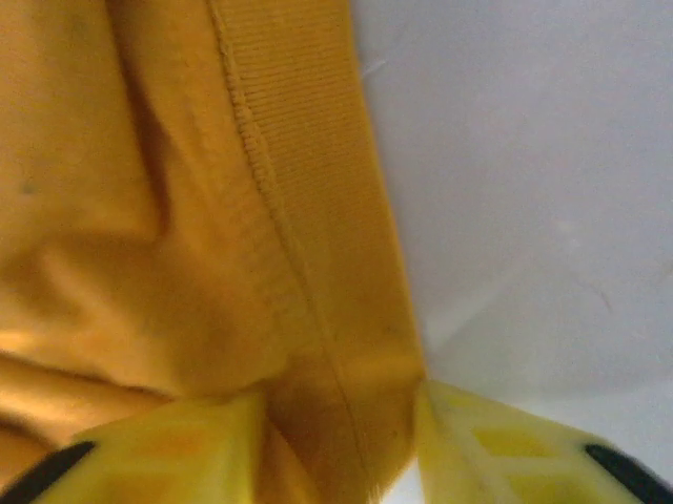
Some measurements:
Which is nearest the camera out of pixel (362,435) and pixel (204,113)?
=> Pixel (204,113)
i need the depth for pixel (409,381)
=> Roughly 9.2 centimetres
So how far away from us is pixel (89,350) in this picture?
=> Roughly 8.1 centimetres
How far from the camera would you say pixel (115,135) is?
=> Roughly 6.8 centimetres
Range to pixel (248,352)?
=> Roughly 8.3 centimetres
